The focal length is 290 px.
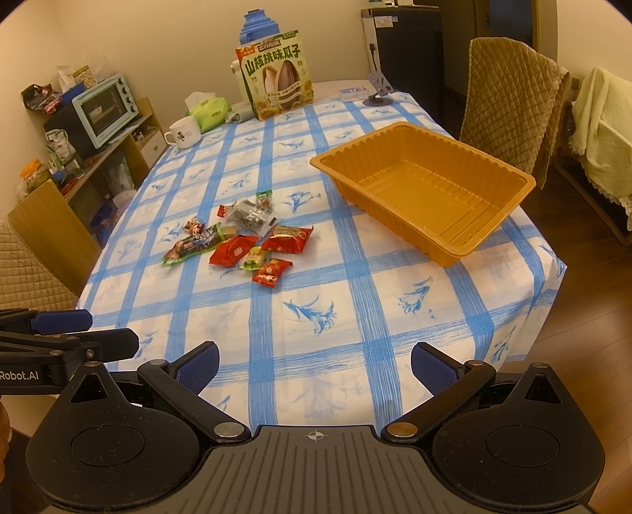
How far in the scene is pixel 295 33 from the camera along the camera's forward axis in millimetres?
629

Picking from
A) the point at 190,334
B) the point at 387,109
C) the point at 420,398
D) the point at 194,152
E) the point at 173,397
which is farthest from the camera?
the point at 194,152

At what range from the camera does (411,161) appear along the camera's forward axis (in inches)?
19.19

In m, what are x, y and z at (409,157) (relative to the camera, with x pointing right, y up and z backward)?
(0.171, 0.209, -0.488)

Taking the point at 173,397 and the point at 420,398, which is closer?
the point at 173,397

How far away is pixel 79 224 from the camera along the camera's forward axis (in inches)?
32.19

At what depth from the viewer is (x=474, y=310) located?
0.290 m

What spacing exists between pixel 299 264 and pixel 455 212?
9.34 inches

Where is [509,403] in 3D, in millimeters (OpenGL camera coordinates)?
(50, -33, -58)

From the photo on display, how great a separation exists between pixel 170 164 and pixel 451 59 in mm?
3085

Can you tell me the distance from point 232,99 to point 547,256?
5.151ft

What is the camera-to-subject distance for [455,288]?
313 mm

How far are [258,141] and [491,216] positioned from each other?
1.836ft

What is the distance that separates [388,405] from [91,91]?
5.270 feet

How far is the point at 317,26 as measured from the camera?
1064 mm

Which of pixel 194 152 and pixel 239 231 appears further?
pixel 194 152

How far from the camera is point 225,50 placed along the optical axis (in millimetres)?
1131

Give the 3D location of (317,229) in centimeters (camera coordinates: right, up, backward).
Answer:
(0.4, 6.3, -42.0)

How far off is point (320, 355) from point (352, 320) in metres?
0.052

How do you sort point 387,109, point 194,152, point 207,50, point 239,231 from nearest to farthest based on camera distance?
point 239,231 → point 387,109 → point 194,152 → point 207,50

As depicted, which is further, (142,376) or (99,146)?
(99,146)

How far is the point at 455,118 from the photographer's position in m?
2.180

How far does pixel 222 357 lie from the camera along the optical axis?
315mm
